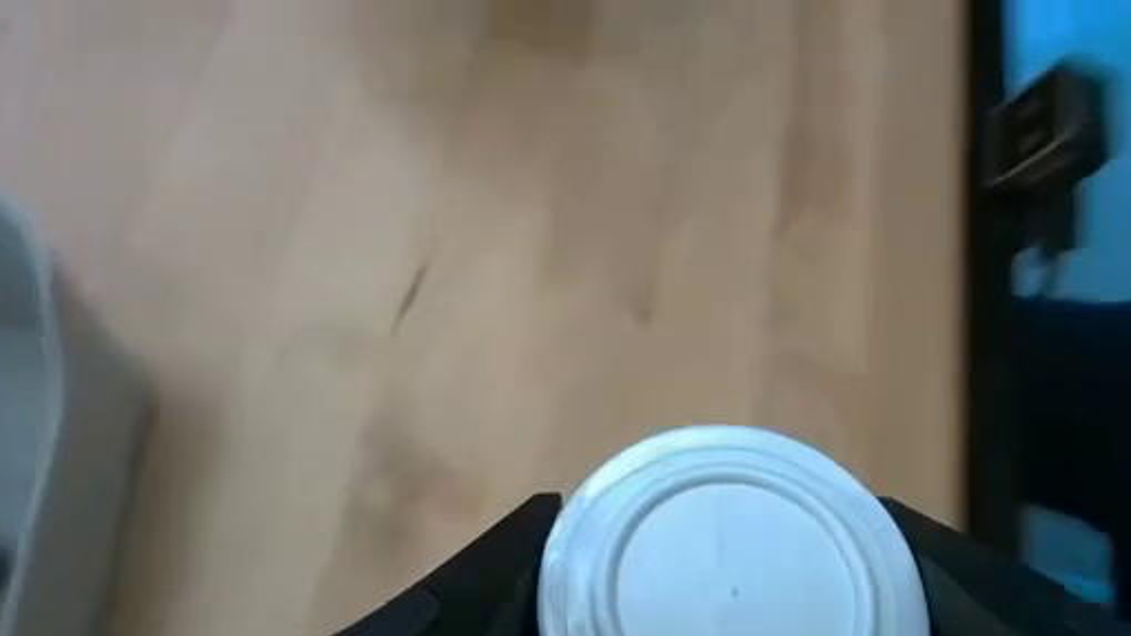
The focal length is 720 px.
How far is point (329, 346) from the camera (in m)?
0.26
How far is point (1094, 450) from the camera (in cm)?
31.5
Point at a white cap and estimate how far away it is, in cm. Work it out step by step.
Pixel: (732, 606)
Edge pixels: (539, 611), (925, 611)
Apparent size = 925 - 539 = 386 px
Real size ≈ 4.4 cm
Depth = focal length * real size / apparent size = 720 * 4.4 / 386 = 8.2 cm
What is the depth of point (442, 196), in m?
0.28
